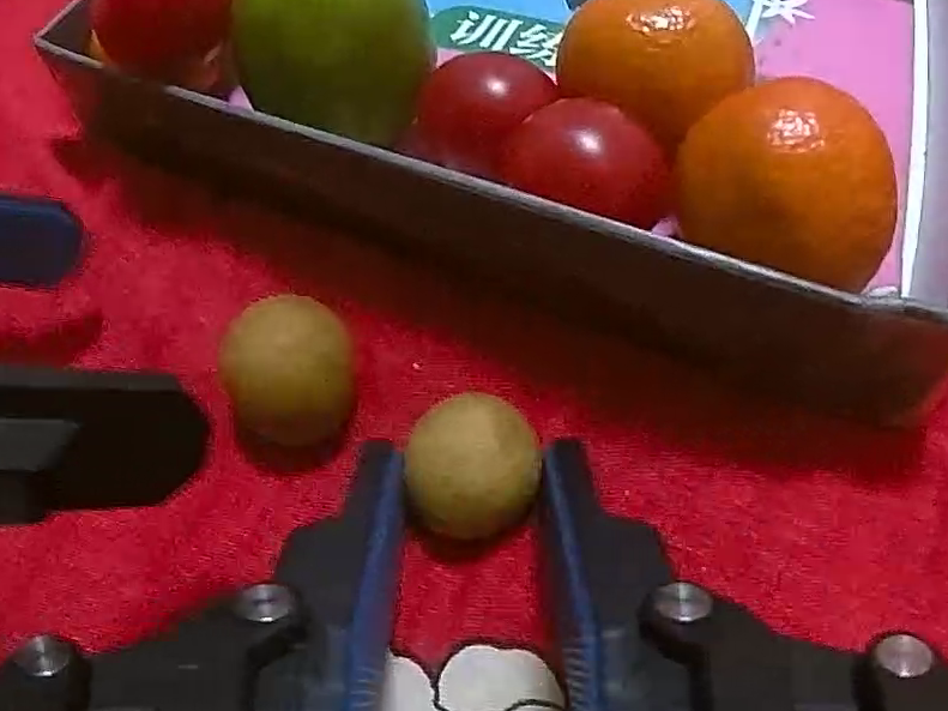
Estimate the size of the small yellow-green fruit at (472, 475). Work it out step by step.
Physical size ~ 2.4 cm
Edges: (472, 393), (472, 540)
Apparent size = 540 - 393 = 147 px
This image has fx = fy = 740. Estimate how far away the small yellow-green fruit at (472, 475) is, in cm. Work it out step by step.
Distance = focal length * physical size / apparent size = 740 * 2.4 / 147 = 12.1 cm
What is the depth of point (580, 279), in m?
0.125
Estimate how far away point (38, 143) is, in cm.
18.2
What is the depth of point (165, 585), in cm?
11.6
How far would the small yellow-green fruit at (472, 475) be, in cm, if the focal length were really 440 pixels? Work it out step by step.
Distance = focal length * physical size / apparent size = 440 * 2.4 / 147 = 7.2 cm
